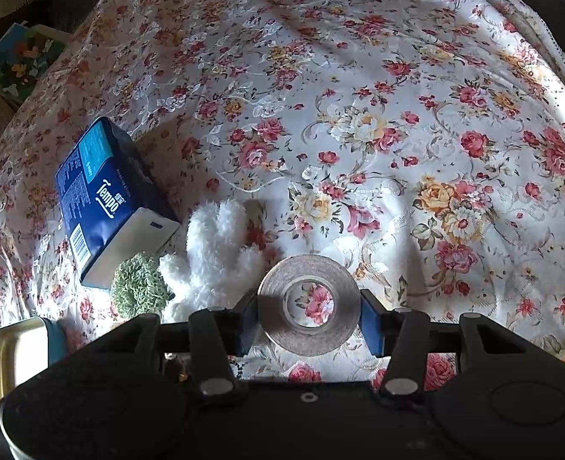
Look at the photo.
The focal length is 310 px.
how far is it point (408, 357) to the tape roll seen at (308, 303)
In centimetres, please. Digits only. -> 13.5
How far away does the tape roll seen at (308, 303) sit from the point where this was shot? In centimetres, please. Digits only. -> 20.0
Which is nearer to the camera, would you say: point (80, 278) or point (325, 401)? -> point (325, 401)
